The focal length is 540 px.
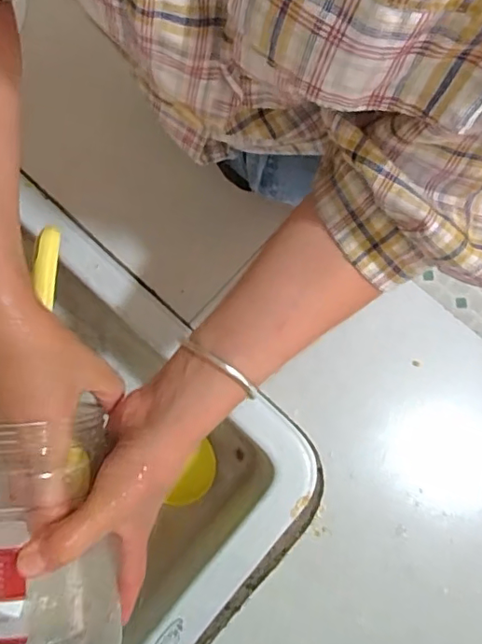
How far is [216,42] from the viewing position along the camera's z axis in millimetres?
238

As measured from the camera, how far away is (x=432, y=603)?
0.519 meters

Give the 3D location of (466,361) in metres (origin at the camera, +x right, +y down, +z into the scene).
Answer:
(0.220, 0.037, 0.543)

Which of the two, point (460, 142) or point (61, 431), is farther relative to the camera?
point (61, 431)

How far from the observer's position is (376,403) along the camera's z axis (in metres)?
0.539

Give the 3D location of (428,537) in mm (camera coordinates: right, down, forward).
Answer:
(173, 197, 526)

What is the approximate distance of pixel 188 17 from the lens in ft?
0.736

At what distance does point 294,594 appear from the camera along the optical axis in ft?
1.656

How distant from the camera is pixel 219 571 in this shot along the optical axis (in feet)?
1.652

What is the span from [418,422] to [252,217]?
0.262m

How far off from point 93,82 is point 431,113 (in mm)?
466

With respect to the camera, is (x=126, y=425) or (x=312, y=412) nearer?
(x=126, y=425)

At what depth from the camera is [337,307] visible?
326 millimetres

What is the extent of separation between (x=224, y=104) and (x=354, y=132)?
7.0 centimetres

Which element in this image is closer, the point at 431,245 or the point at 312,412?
the point at 431,245

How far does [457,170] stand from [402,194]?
0.103 ft

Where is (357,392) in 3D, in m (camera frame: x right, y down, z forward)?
(0.113, 0.066, 0.537)

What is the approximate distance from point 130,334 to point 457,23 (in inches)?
23.40

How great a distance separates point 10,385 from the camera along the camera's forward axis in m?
0.314

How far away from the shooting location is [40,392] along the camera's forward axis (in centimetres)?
31.9

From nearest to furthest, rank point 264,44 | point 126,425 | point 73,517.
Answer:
point 264,44, point 73,517, point 126,425

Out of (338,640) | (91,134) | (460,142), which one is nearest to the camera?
(460,142)

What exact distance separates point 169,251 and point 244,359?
0.875ft
